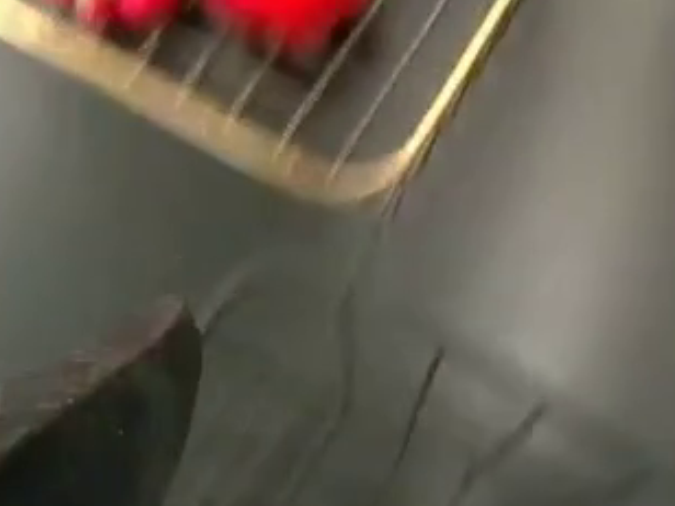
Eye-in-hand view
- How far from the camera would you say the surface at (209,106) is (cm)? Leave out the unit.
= 33.2
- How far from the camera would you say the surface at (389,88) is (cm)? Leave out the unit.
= 32.2
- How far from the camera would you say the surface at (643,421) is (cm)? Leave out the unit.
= 27.9
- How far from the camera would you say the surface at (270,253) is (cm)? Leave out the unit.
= 31.3
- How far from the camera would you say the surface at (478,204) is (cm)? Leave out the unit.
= 30.5
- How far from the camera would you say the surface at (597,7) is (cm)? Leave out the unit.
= 31.8
